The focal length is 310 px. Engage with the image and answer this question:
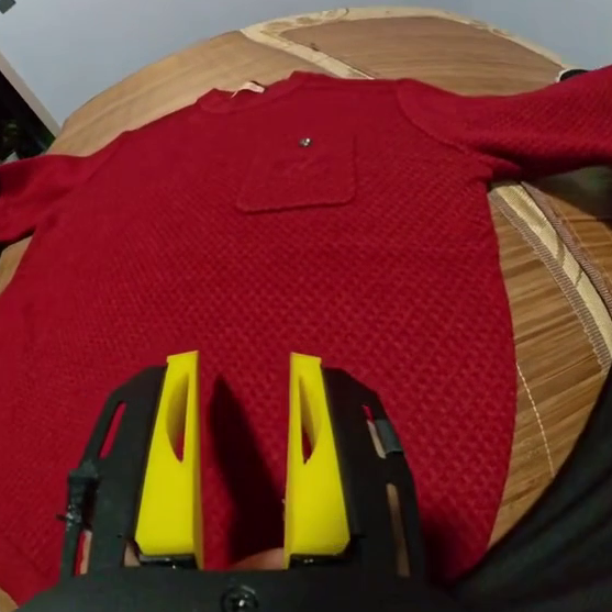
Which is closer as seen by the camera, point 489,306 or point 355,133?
point 489,306

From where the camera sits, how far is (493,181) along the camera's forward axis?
0.915 feet

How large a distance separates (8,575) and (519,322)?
20.43 inches

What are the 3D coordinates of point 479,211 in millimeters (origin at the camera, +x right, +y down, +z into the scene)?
(149, -85, 242)

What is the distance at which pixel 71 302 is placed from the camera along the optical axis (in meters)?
0.281

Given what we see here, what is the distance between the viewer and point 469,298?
0.671 ft

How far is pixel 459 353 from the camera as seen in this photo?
187 millimetres

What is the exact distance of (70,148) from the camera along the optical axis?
65.8cm

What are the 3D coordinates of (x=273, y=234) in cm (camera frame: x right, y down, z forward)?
(-2.8, -6.3, 26.9)

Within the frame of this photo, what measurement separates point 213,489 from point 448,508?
0.146 meters

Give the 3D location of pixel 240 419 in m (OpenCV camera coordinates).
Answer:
(-0.042, 0.073, 0.187)

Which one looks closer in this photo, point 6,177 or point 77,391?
point 77,391

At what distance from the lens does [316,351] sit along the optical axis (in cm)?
20.4

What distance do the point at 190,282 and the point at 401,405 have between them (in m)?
0.198

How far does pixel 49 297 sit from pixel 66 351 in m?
0.111

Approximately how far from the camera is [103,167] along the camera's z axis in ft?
1.484

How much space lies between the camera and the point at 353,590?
0.040 m

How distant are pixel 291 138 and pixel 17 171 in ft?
1.872

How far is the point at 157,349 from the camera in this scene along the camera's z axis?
0.226 meters

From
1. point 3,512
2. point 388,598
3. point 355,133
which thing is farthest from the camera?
point 355,133

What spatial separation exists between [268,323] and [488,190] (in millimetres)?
251

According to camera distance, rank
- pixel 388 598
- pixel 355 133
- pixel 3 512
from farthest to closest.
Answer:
pixel 355 133
pixel 3 512
pixel 388 598

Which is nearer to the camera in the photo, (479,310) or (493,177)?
(479,310)
